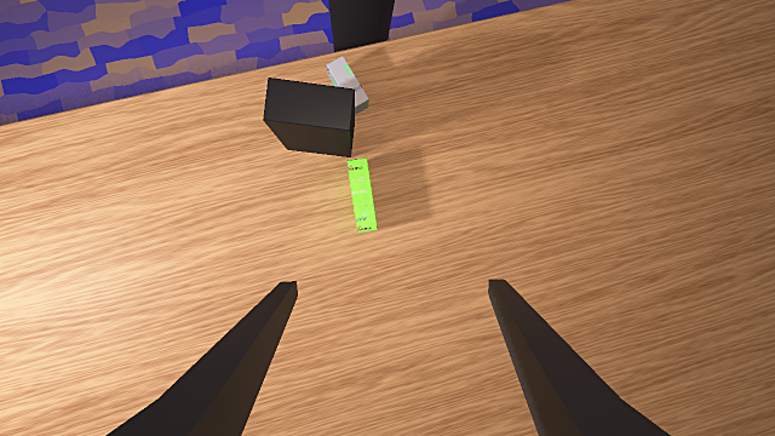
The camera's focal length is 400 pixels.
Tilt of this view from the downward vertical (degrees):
5
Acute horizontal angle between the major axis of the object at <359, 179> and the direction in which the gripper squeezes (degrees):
82
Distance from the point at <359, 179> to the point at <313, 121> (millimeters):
99
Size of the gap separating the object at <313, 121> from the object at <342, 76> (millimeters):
11
